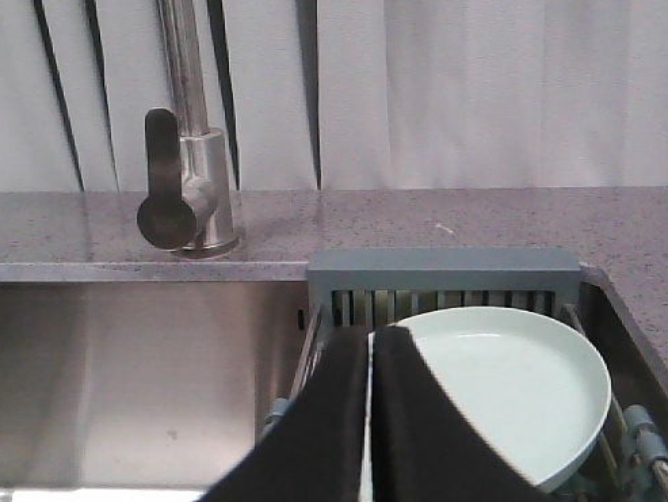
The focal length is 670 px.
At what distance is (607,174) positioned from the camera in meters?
0.62

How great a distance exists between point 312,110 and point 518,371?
1.062 ft

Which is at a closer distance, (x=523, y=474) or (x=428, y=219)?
(x=523, y=474)

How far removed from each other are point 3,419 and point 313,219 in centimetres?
29.6

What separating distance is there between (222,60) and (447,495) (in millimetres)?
593

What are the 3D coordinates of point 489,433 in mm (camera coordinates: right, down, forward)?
(87, 101, 376)

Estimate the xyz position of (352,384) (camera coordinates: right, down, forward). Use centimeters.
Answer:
(0.3, 1.9, 9.5)

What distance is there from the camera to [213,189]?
499 mm

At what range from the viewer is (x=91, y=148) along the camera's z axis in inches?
26.11

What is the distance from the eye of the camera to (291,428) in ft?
0.28

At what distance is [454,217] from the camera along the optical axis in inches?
22.20

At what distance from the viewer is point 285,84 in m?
0.62

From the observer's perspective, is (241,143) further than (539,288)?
Yes

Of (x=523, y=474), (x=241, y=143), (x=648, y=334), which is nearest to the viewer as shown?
(x=523, y=474)

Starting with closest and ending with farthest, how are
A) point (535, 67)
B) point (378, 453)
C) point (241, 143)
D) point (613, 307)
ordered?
1. point (378, 453)
2. point (613, 307)
3. point (535, 67)
4. point (241, 143)

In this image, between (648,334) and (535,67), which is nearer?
(648,334)

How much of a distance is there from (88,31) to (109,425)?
1.137 ft

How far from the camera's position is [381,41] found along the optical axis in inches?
23.20

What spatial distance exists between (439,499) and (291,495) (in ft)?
0.05

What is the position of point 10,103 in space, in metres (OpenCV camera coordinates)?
(-0.308, -0.141, 0.656)

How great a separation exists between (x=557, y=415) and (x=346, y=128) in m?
0.35

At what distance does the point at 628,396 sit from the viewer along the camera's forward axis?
37.0cm

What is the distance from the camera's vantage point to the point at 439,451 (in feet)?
0.26
